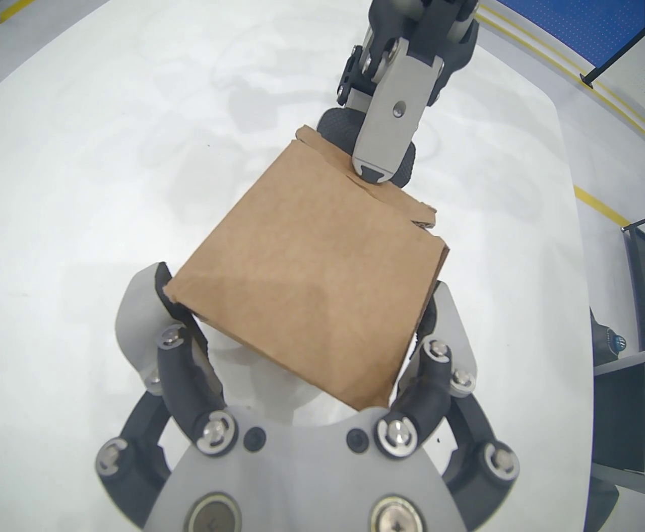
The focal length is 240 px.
The cardboard less wide than 20 centimeters? (yes/no) yes
Depth of the cardboard from the viewer? From where the picture was taken, the cardboard is about 9.6 centimeters away.
